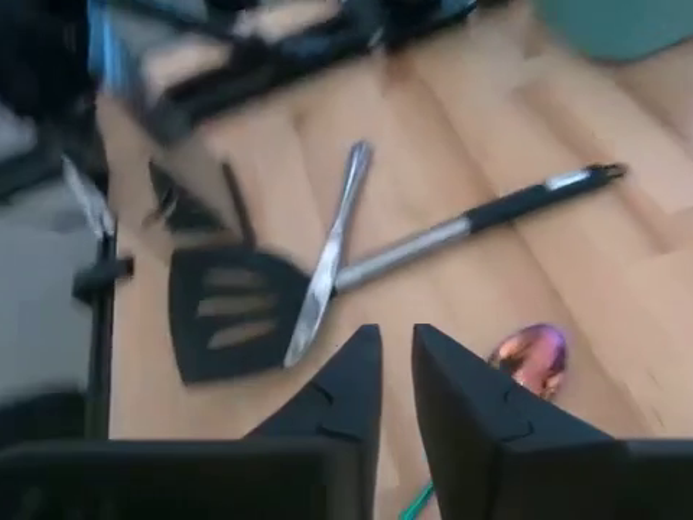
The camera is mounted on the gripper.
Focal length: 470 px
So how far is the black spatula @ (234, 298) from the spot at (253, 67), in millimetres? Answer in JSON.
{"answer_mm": 301}
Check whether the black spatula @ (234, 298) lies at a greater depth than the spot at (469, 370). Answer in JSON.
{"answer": true}
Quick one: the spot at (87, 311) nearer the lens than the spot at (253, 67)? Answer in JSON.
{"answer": true}
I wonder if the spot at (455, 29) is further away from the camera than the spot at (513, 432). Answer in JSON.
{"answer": true}
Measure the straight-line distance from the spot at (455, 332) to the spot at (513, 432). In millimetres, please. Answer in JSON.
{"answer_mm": 260}
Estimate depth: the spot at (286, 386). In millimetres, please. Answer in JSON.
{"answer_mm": 326}
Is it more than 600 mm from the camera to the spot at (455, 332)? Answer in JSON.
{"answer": false}
